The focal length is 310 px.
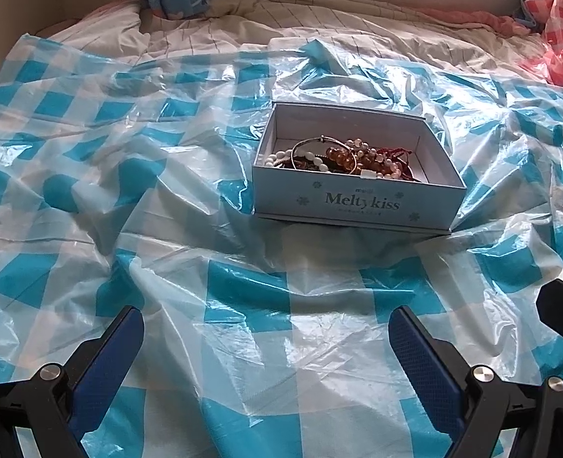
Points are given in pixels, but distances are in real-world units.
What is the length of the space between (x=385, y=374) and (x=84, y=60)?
67.4 cm

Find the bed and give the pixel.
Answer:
(365, 44)

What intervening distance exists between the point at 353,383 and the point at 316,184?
5.63 inches

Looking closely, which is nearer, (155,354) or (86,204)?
(155,354)

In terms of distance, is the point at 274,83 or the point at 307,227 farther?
the point at 274,83

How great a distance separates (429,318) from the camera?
0.622 feet

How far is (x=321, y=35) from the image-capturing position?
23.41 inches

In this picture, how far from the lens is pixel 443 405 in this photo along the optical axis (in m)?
0.07

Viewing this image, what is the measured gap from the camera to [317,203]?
0.24 meters

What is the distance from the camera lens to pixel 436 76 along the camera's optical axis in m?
0.51

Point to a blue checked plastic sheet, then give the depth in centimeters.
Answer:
(245, 347), 17.4 centimeters

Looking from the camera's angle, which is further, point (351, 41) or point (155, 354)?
point (351, 41)

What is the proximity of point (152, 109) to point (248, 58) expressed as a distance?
228 millimetres

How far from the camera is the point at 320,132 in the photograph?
34.1cm

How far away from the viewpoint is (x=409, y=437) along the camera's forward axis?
0.406ft

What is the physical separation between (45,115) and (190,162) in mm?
301

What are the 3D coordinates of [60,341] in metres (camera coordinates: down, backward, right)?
(0.084, -0.169, -0.160)

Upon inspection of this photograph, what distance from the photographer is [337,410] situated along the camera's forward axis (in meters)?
0.14

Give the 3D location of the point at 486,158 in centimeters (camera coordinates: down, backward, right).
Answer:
(-8.1, -29.4, 24.4)
